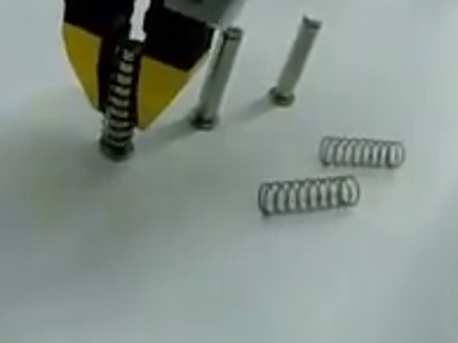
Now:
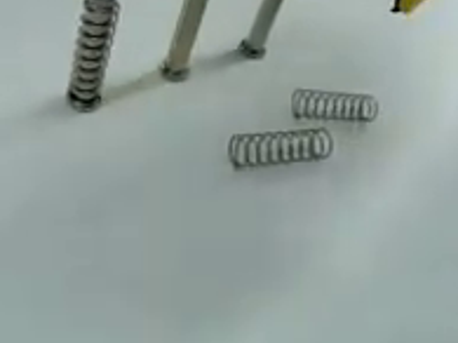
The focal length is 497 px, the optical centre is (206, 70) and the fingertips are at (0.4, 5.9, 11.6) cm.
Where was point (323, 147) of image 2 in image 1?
[351, 194]
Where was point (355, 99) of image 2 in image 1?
[383, 146]
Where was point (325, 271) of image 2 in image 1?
[350, 314]
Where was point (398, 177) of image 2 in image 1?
[422, 220]
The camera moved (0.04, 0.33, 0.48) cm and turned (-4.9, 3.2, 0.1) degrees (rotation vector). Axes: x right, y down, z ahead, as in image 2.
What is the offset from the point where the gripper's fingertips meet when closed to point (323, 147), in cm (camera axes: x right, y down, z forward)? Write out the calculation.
Match in image 1: (351, 194)
Lens distortion: too large to triangulate
Depth by eye ≈ 24.7 cm
Right of the camera ≈ 6.0 cm
Down from the camera ≈ 3.9 cm
From the fingertips = (right, down, depth) - fingertips = (6.0, 3.9, 24.7) - (0.4, 5.9, 11.6) = (5.6, -2.0, 13.1) cm
Between the fingers? no
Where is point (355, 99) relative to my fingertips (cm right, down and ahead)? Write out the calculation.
Match in image 1: (383, 146)
Lens distortion: too large to triangulate
Depth by eye ≈ 28.3 cm
Right of the camera ≈ 8.8 cm
Down from the camera ≈ 1.7 cm
From the fingertips = (right, down, depth) - fingertips = (8.8, 1.7, 28.3) - (0.4, 5.9, 11.6) = (8.4, -4.2, 16.7) cm
Between the fingers? no
